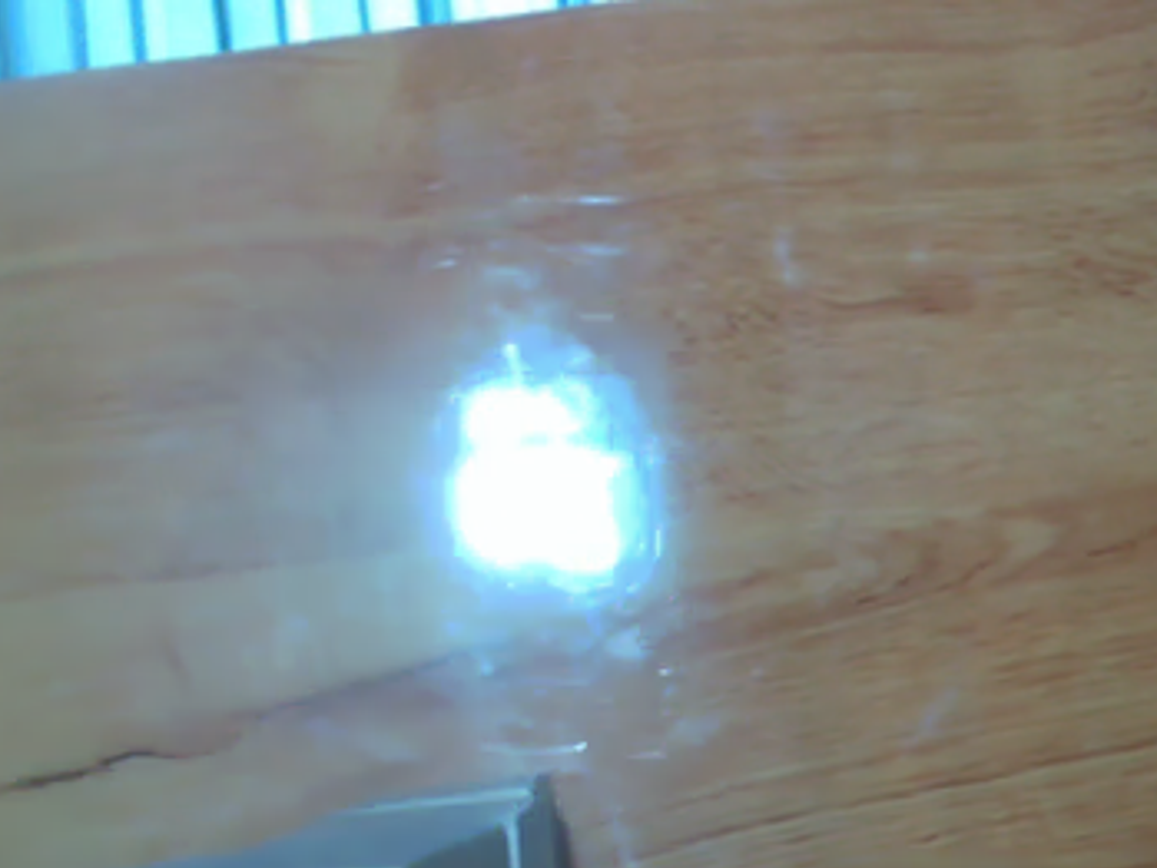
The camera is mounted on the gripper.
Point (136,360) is 0.0 centimeters above the table.
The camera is 46.9 centimeters above the table.
